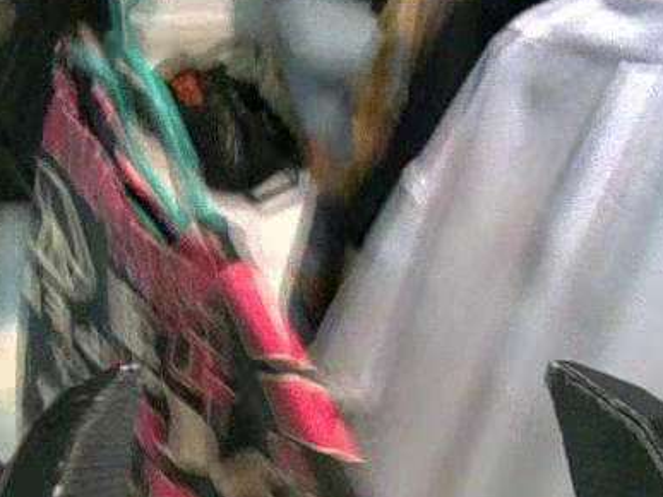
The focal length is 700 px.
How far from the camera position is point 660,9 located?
0.420 meters

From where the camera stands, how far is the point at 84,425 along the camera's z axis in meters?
0.087

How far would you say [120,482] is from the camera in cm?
9.2

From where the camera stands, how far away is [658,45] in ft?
1.418
